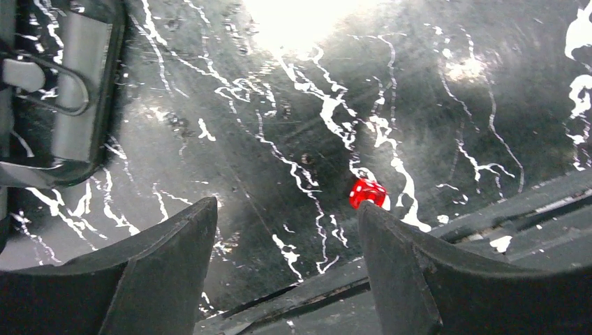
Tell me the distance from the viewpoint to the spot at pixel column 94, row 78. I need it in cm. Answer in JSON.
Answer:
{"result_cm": 17.4}
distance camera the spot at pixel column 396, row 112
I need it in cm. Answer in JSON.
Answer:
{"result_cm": 18.5}
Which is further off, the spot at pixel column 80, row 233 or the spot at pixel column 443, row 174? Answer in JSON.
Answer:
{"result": "spot at pixel column 80, row 233"}
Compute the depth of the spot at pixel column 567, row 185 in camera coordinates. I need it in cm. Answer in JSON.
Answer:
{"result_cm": 19.0}
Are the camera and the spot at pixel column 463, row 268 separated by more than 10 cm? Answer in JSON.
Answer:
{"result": false}
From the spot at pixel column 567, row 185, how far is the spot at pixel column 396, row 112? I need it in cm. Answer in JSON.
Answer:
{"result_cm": 12.0}
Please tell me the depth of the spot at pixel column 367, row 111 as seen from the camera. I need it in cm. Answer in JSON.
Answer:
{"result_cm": 18.6}
